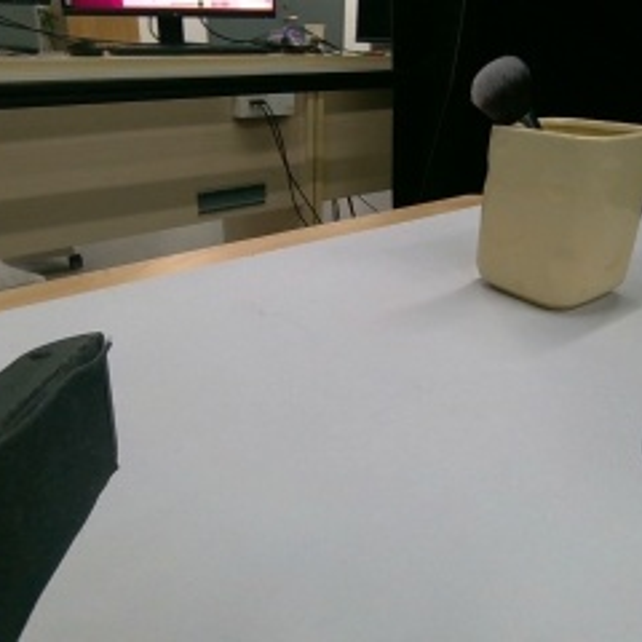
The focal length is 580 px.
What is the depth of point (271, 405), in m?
0.279
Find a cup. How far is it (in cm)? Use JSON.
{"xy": [568, 167], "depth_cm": 33.4}
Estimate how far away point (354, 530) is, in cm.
20.7
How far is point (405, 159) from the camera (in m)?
1.534
